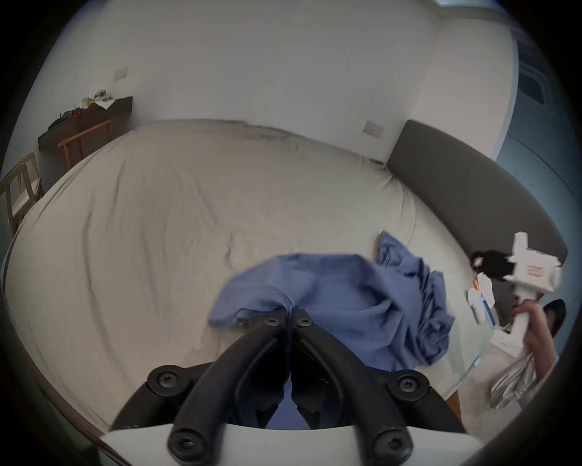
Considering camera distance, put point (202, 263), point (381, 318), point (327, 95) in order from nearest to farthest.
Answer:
point (381, 318) → point (202, 263) → point (327, 95)

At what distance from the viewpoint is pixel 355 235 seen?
1.360 ft

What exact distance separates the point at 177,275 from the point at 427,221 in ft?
3.221

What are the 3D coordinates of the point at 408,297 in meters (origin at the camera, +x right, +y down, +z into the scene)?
(0.211, 0.115, 0.251)

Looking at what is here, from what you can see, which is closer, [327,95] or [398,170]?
[327,95]

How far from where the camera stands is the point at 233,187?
420mm

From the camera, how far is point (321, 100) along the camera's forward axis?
3.273 feet

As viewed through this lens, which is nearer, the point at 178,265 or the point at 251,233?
the point at 178,265

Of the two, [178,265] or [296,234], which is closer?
[178,265]

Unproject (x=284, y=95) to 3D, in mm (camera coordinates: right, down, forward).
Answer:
(-46, -971, 962)

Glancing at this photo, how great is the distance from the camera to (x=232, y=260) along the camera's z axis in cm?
26.9

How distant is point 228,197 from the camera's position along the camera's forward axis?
1.265ft

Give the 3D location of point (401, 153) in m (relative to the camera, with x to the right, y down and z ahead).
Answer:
(0.907, -0.662, 1.132)

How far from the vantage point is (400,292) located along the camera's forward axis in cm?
24.8

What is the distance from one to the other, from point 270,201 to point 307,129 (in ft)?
3.409

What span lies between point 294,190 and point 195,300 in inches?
15.36

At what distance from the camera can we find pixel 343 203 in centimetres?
52.4

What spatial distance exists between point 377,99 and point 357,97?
17.8 cm

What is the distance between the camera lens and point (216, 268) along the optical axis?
0.250m

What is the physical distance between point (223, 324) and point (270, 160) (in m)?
0.592

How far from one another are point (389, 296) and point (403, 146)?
1423mm

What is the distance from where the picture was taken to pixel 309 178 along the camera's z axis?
58.9 centimetres

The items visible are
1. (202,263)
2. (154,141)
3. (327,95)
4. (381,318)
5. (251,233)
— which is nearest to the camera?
(381,318)
